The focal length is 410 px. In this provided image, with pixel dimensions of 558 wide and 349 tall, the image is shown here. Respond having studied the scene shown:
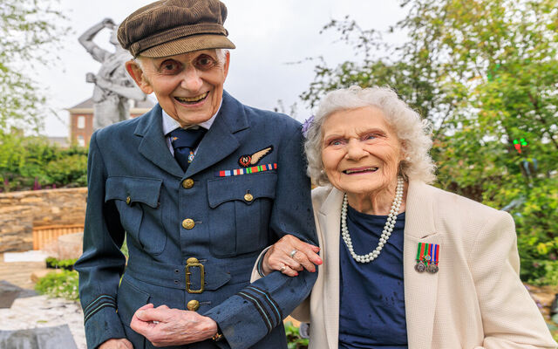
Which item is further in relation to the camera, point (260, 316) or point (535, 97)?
point (535, 97)

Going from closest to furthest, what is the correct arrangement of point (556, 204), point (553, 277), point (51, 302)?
1. point (556, 204)
2. point (553, 277)
3. point (51, 302)

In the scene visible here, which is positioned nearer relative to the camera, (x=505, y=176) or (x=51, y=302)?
(x=505, y=176)

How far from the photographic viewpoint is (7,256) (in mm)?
8844

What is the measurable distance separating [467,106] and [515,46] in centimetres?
77

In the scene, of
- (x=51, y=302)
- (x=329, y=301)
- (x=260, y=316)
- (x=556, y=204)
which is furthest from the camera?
(x=51, y=302)

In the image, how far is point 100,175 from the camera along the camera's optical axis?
5.78 ft

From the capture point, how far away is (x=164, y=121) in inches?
66.6

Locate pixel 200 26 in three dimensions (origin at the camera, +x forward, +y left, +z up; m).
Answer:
(1.49, 0.29, 0.54)

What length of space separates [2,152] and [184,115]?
1036 cm

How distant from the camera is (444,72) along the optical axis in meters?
5.11

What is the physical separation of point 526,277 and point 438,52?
2.92m

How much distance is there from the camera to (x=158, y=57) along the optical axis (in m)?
1.46

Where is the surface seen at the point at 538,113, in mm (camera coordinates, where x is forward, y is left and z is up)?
(3900, -2488, 581)

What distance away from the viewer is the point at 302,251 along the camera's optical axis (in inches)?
60.6

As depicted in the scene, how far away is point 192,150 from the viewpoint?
1.64 meters

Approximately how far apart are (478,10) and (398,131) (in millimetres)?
3742

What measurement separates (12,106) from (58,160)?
311cm

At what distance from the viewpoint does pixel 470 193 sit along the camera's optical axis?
6.37 m

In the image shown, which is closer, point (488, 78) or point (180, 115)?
point (180, 115)

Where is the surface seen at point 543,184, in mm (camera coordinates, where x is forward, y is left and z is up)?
(3869, -2518, -95)

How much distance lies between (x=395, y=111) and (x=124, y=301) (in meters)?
1.37

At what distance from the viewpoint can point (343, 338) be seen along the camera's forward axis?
1.69 metres
